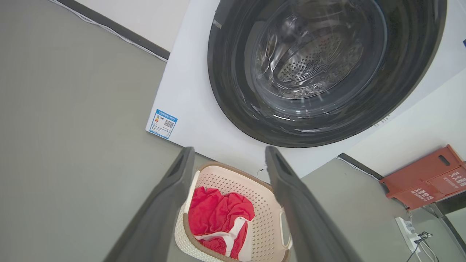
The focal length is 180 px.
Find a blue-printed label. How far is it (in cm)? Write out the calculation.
Pixel: (164, 121)
Opposite edges: (152, 120), (172, 129)
Apparent span = sqrt((172 - 152)^2 + (129 - 120)^2) = 22 px
Real span ≈ 6.8 cm
Depth = focal length * real span / apparent span = 180 * 6.8 / 22 = 55.6 cm
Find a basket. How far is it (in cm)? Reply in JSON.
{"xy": [217, 175], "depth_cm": 54.2}
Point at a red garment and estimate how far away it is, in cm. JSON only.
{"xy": [216, 209], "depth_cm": 52.4}
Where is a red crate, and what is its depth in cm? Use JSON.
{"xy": [423, 187], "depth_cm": 104.7}
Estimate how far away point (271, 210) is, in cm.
54.9
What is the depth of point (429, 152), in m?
1.127
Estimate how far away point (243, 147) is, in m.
0.612
